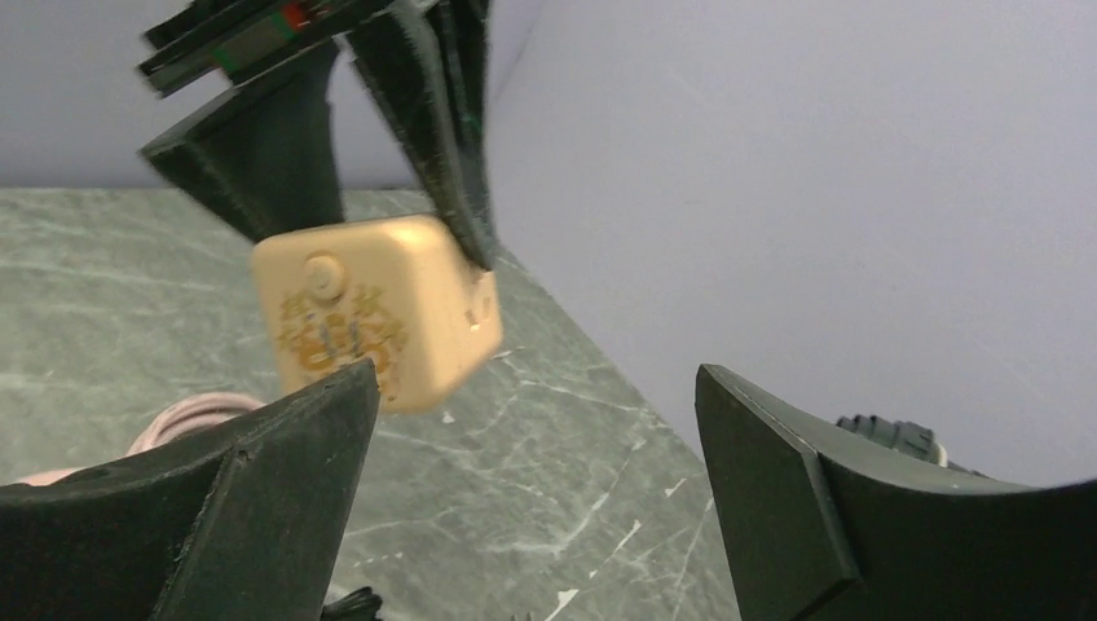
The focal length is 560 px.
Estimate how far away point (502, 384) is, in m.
0.576
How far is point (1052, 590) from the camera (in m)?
0.047
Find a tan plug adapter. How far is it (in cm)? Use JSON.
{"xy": [375, 291], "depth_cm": 15.9}
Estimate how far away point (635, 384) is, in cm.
70.8
